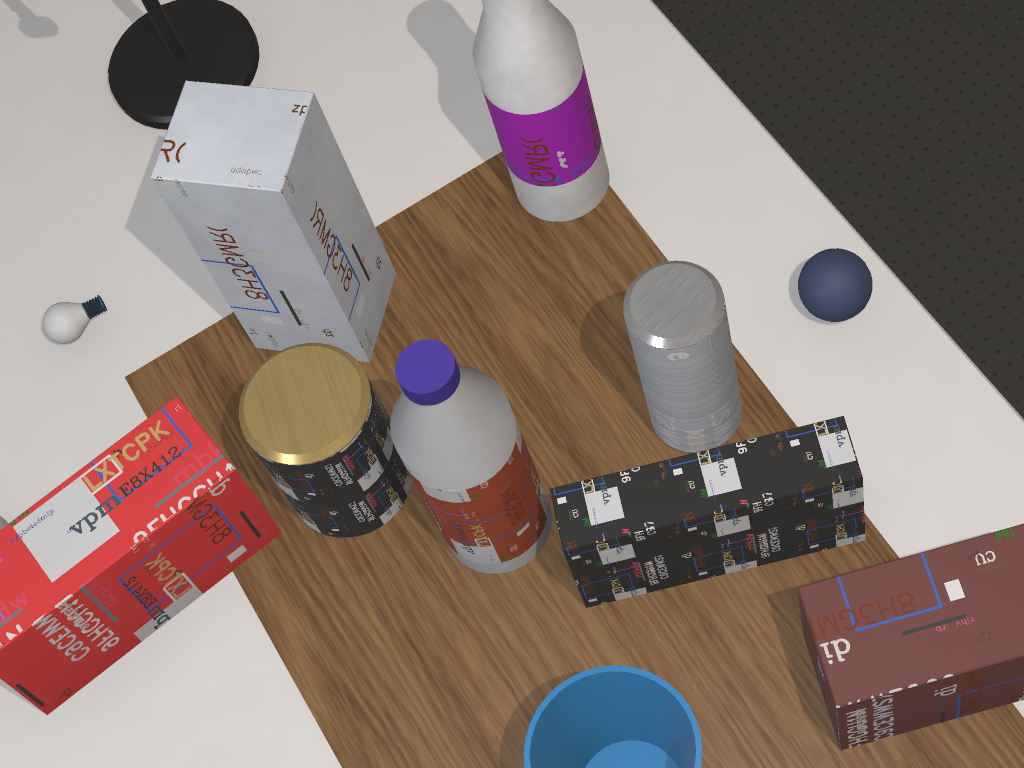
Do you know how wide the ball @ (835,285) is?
4.1 centimetres
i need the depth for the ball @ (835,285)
108.8 centimetres
